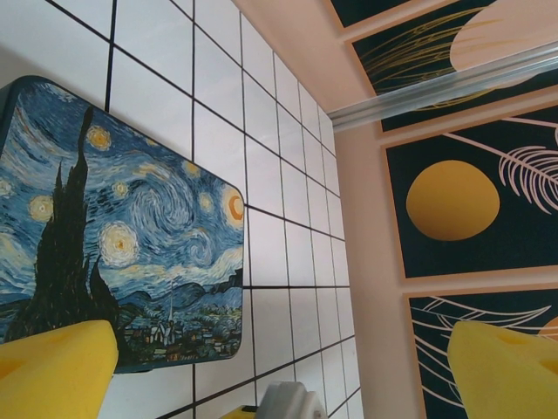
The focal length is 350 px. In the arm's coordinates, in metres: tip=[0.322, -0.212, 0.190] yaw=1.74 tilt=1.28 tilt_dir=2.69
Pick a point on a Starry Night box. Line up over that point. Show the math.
Starry Night box: pixel (120, 233)
Going straight down, the gripper lands: left of the picture
Gap right in the picture ≈ 0.019 m
Gap up in the picture ≈ 0.056 m
Picture right, in the arm's axes = (cos(yaw), sin(yaw)) = (cos(1.74), sin(1.74)) = (-0.168, 0.986)
Picture up, in the arm's axes = (-sin(yaw), cos(yaw)) = (-0.986, -0.168)
Move = gap right * picture right + gap up * picture up = 0.019 * (-0.168, 0.986) + 0.056 * (-0.986, -0.168) = (-0.058, 0.009) m
New position = tip + move = (0.322, -0.212) + (-0.058, 0.009) = (0.264, -0.203) m
Distance to move = sqrt((-0.058)^2 + 0.009^2) = 0.059 m
Lined up already (within 0.02 m)? 0.059 >= 0.02, so no
